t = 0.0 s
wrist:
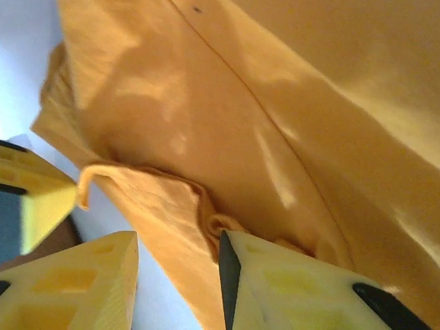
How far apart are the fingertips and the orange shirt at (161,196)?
60 millimeters
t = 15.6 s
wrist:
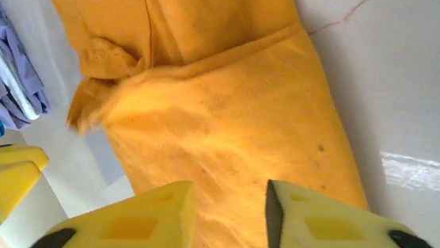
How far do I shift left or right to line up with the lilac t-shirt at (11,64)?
Left by 266 millimeters
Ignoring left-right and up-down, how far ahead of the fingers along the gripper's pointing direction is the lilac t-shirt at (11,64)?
273 millimeters
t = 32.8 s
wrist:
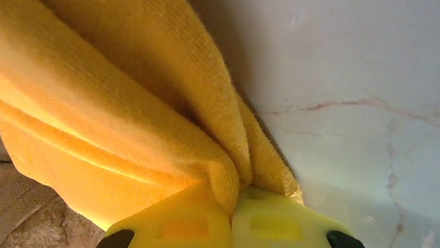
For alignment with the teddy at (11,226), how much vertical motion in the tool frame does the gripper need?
Down by 155 millimeters
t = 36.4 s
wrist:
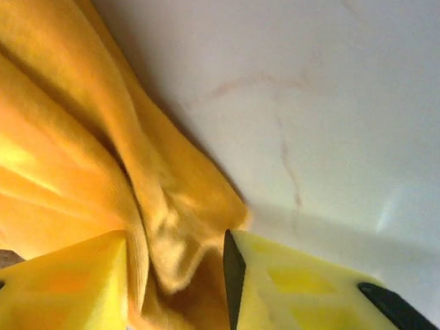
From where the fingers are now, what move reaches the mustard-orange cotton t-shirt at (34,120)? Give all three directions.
Left by 35 millimeters; up by 38 millimeters; forward by 2 millimeters
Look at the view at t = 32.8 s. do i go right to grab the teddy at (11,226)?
No
